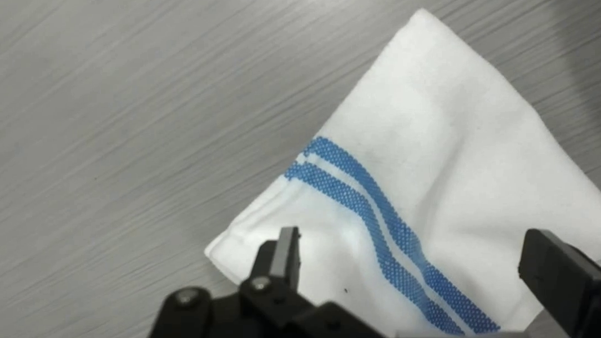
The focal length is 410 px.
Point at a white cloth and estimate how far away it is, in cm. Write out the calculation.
Pixel: (434, 170)
Edge pixels: (317, 133), (529, 322)
Apparent size = √((529 − 317)² + (322 − 133)²) = 284 px
Actual size ≈ 14.6 cm
Depth = focal length × actual size ÷ apparent size = 410 × 14.6 ÷ 284 = 21.1 cm
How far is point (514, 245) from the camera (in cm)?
20.2
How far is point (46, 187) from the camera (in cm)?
24.8
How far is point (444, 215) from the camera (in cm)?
20.4
